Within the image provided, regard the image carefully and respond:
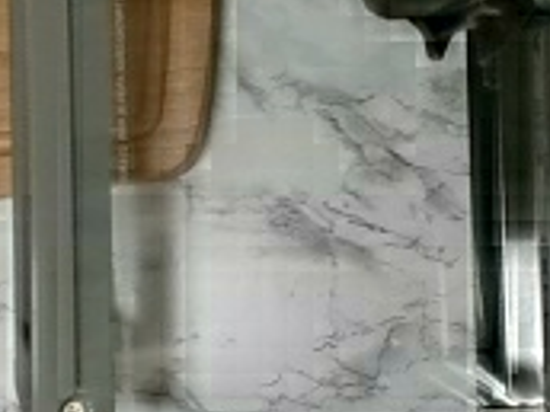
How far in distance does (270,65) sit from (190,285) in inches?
3.66

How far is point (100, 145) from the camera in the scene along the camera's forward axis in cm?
32.0

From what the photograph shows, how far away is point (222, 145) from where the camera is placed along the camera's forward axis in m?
0.391

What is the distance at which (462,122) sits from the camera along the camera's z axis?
1.264ft

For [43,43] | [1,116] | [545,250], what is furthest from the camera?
[1,116]

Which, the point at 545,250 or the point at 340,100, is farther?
the point at 340,100

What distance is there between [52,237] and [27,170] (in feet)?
0.075

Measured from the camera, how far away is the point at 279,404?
0.385m

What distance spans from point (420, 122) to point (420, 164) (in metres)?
0.016

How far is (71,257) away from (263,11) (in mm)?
136

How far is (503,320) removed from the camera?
0.358 meters

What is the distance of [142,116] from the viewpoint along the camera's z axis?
0.375m

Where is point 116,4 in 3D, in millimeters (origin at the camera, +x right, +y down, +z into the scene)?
(-61, -77, 380)

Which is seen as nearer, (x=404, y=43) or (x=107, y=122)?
(x=107, y=122)

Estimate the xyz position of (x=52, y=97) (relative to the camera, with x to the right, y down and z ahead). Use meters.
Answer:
(-0.071, -0.035, 0.315)

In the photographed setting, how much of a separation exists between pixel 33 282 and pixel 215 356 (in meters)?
0.100

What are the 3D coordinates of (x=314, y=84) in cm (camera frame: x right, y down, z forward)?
(1.6, -4.8, 39.0)

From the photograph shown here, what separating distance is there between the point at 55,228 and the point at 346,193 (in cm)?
12.3

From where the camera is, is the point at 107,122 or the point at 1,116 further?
the point at 1,116

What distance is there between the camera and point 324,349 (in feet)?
1.264

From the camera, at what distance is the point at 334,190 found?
0.388 meters

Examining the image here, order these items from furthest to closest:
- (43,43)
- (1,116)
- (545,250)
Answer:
(1,116), (545,250), (43,43)

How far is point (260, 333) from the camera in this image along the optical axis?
0.387 metres
